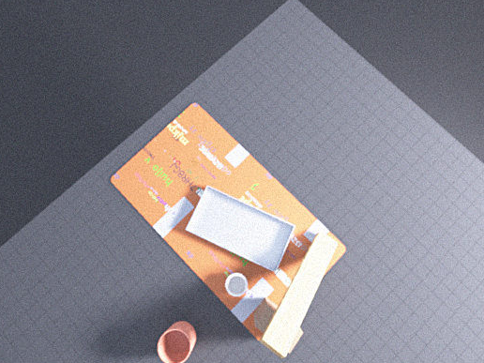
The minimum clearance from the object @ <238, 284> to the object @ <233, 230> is 3.1 centimetres.
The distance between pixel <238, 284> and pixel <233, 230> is 10.7 centimetres.
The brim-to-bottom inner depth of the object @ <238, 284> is 1.9 centimetres.
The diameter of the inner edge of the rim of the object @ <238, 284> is 3.5 centimetres.
